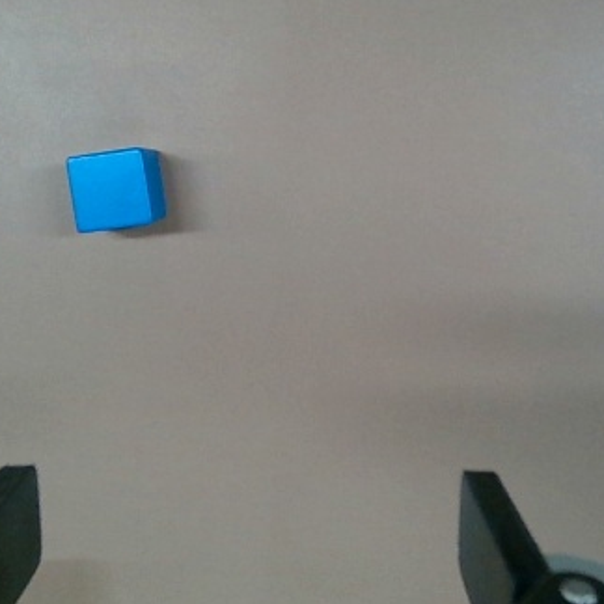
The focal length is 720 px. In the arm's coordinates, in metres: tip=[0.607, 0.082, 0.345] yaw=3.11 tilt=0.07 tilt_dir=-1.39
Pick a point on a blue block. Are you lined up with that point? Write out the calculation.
Blue block: at (112, 187)
Where the gripper would land: (292, 287)
Gap right in the image ≈ -0.111 m
Gap up in the image ≈ 0.072 m
Image right, in the arm's axes = (cos(yaw), sin(yaw)) = (cos(3.11), sin(3.11)) = (-1.000, 0.032)
Image up, in the arm's axes = (-sin(yaw), cos(yaw)) = (-0.032, -1.000)
Move = gap right * image right + gap up * image up = -0.111 * (-1.000, 0.032) + 0.072 * (-0.032, -1.000) = (0.109, -0.076) m
Goal = tip + move = (0.607, 0.082) + (0.109, -0.076) = (0.716, 0.006) m
Distance to move = sqrt(0.109^2 + (-0.076)^2) = 0.133 m
Lined up (within 0.02 m)? 0.133 >= 0.02, so no
